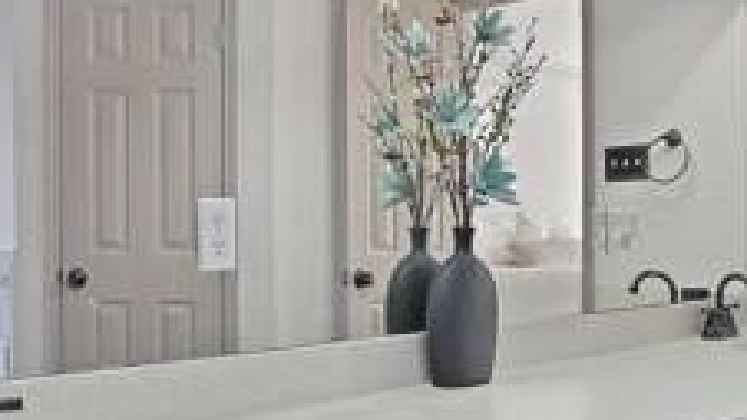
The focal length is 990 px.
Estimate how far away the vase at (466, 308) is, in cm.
189.2
